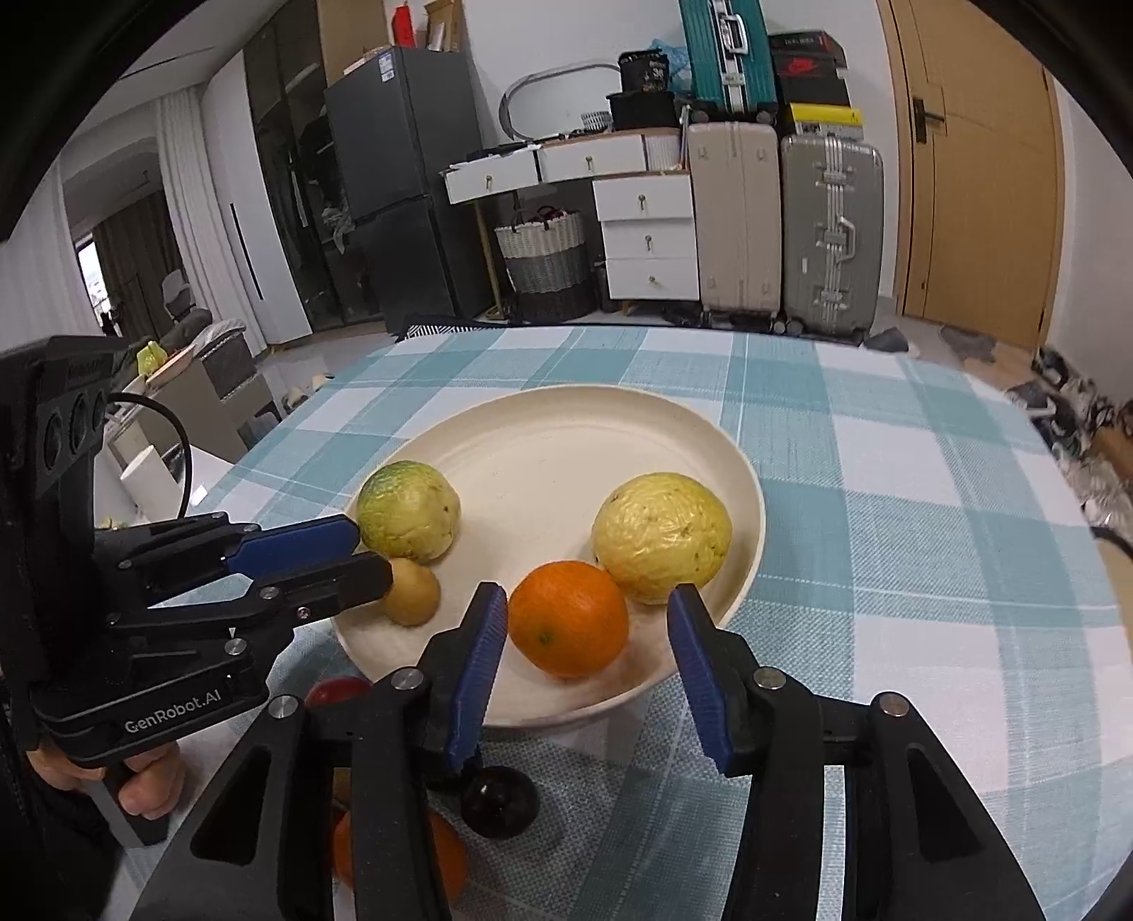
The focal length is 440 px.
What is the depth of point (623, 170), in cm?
115.6
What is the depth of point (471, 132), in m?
1.40
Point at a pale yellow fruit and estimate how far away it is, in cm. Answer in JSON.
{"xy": [663, 529], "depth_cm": 13.6}
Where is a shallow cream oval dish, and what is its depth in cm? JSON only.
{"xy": [532, 462], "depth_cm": 23.8}
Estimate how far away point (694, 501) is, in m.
0.14
